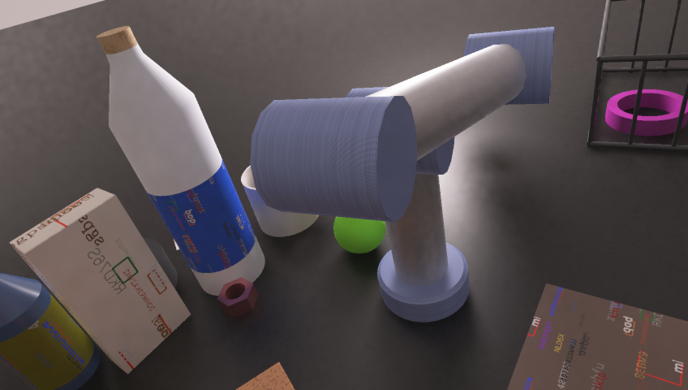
(1) Is the camera more than 80 centimetres away from the surface at (174, 105)? Write 1 for yes and 0 for no.
Solution: 0
(2) Checking: how far is the bottle at (178, 165) from my camera right now? Reply in plain English.
Solution: The z-distance from the camera to the bottle at (178, 165) is 43.9 centimetres.
(3) For this photo, is the box at (105, 276) or the nut at (235, 292) closer to the camera? Reply in plain English.
Solution: Looking at the box at (105, 276) and the nut at (235, 292), the camera sits closer to the box.
(4) Depth-wise, the surface at (215, 230) or the surface at (283, 12): which comes first? Reply in plain English.
Solution: The nearer to the camera, of the surface at (215, 230) and the surface at (283, 12), is the surface at (215, 230).
(5) the depth at the surface at (442, 78)? Reply in plain English.
Solution: In camera coordinates, the surface at (442, 78) has a depth of 32.3 centimetres.
